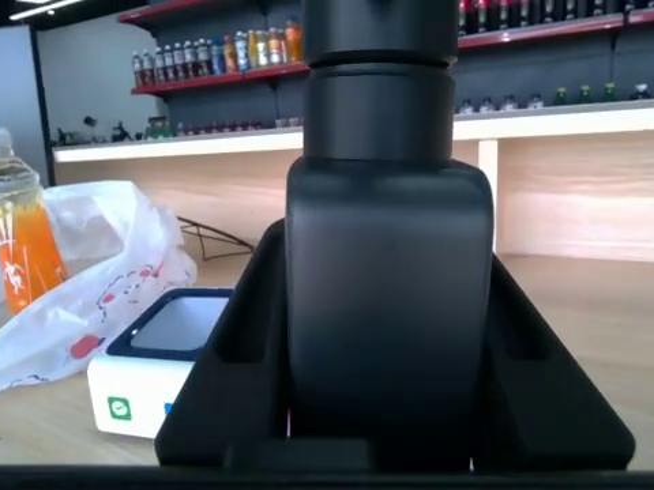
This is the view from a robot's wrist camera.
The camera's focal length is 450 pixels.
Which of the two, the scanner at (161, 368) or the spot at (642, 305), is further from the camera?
the spot at (642, 305)
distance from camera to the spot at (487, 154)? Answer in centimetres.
43.5 centimetres
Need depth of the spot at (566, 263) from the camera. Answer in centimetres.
48.7 centimetres
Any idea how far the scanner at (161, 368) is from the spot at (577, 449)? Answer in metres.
0.271 metres
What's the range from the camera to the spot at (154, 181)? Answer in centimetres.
79.9 centimetres
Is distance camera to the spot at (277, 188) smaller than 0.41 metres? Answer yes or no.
no
